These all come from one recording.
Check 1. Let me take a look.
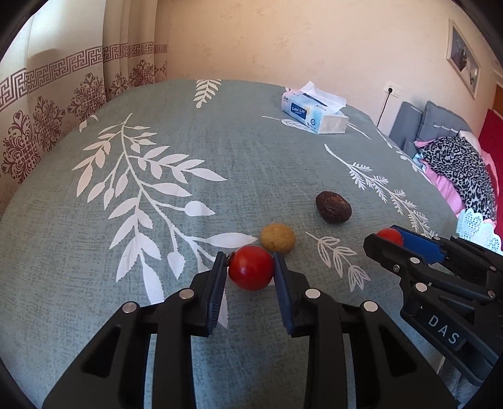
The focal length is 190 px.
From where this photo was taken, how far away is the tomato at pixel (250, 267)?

106 mm

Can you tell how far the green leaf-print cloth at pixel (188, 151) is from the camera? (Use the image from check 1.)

236 mm

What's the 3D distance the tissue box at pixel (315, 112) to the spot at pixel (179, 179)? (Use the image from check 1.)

271 mm

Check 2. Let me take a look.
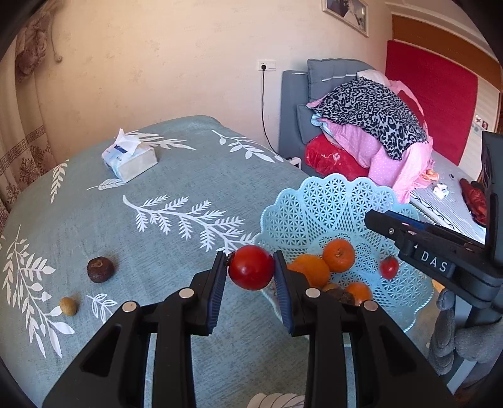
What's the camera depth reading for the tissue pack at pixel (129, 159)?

323 mm

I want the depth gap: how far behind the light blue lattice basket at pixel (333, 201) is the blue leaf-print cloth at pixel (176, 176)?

99 mm

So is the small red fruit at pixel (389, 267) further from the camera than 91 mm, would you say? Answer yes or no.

yes

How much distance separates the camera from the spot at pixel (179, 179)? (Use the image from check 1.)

201 mm

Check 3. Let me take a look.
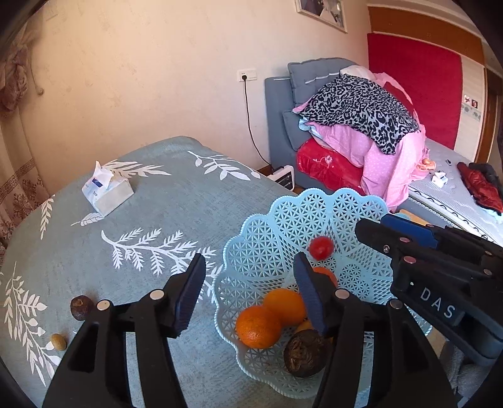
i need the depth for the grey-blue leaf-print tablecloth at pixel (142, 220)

304 mm

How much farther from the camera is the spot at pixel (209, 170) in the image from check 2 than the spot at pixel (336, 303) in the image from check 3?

298 mm

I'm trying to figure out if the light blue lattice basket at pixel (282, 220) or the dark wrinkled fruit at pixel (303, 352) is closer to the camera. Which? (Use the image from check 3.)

the dark wrinkled fruit

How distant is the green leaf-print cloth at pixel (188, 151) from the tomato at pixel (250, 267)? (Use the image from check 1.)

186 mm

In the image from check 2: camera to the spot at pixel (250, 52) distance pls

1046 mm

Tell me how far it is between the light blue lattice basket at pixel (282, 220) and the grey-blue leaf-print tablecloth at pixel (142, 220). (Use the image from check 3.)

241 mm

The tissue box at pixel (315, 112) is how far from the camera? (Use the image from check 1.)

314 mm

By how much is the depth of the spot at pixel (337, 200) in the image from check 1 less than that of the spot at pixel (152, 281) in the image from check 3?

32 mm

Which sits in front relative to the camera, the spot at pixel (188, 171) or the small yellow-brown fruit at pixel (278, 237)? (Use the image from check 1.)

the small yellow-brown fruit at pixel (278, 237)

